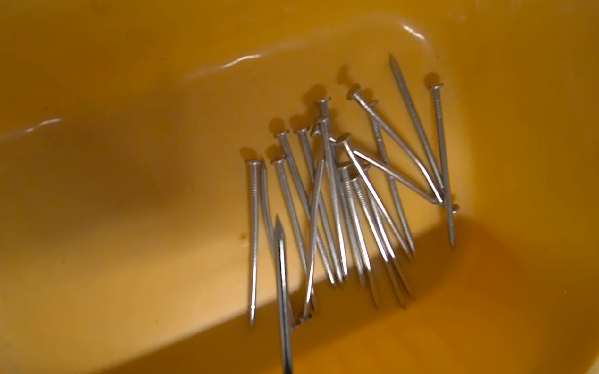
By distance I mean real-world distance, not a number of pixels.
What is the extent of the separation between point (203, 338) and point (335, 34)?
13.7 centimetres

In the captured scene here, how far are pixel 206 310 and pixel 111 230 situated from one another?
51 millimetres

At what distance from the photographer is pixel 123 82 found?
0.397ft

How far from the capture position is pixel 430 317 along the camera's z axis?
0.495ft

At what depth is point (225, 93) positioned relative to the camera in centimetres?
13.1

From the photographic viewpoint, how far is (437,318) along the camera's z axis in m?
0.148

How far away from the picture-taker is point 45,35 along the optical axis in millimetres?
97

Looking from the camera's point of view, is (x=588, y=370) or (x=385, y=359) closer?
(x=588, y=370)

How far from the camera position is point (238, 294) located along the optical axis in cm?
14.2

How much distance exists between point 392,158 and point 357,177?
20mm

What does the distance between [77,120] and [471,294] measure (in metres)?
0.180

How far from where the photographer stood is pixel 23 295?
122 mm

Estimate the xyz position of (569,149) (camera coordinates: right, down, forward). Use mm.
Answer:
(93, -12, 112)

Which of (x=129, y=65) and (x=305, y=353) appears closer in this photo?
(x=129, y=65)

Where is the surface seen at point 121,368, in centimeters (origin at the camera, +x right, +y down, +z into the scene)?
(-7.9, 7.6, 13.4)

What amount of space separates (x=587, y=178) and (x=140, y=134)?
161 mm

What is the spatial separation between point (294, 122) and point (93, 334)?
0.397 ft

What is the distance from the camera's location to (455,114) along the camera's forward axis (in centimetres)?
15.2

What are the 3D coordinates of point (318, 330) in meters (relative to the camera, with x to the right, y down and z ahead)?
(0.009, 0.067, 0.152)

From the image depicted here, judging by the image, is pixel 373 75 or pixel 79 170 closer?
pixel 79 170

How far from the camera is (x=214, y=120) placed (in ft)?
0.429
